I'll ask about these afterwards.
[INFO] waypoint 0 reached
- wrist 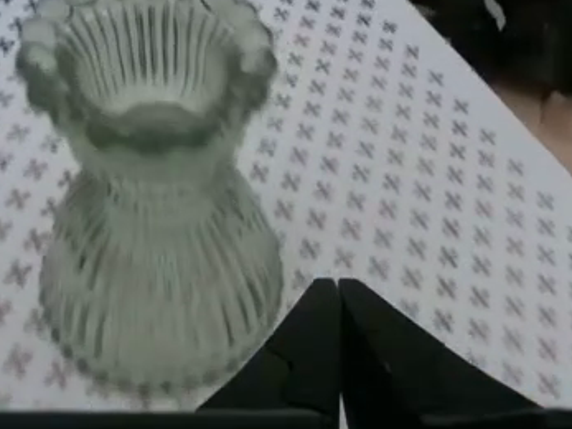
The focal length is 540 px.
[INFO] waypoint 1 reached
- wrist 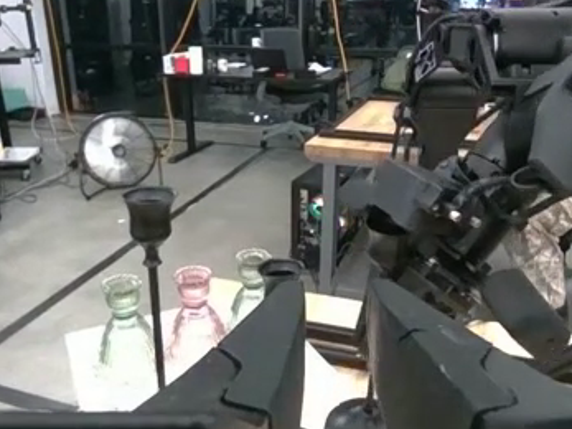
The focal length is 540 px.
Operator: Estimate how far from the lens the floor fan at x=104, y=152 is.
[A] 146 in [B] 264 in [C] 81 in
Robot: [A]
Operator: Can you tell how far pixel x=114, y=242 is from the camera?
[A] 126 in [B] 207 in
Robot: [A]
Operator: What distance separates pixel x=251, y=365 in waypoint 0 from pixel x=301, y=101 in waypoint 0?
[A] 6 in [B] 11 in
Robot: [A]
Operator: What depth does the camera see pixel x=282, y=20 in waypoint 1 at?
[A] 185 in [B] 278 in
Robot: [A]
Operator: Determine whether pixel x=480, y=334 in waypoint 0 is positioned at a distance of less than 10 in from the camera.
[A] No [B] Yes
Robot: [B]
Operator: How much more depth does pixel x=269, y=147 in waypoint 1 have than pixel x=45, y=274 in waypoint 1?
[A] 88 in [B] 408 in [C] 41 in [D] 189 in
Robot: [A]
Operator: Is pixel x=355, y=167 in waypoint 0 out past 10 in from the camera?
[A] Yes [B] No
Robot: [B]
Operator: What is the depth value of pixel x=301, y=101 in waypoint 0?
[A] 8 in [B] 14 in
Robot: [A]
